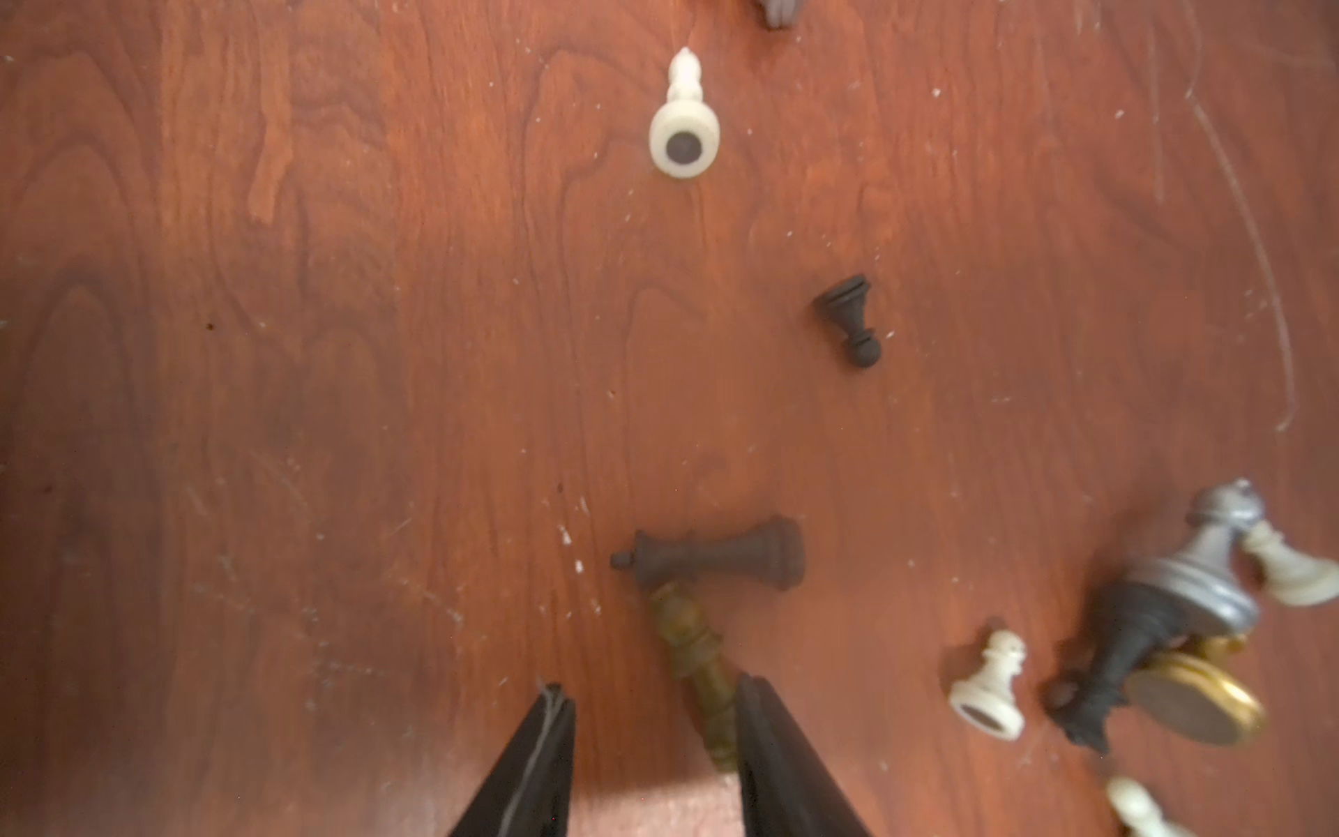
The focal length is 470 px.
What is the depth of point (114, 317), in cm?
12.4
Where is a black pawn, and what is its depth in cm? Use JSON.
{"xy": [839, 303], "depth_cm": 14.2}
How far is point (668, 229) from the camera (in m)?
0.14
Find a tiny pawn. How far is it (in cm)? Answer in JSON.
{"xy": [978, 695], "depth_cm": 12.9}
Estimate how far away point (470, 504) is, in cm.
12.7
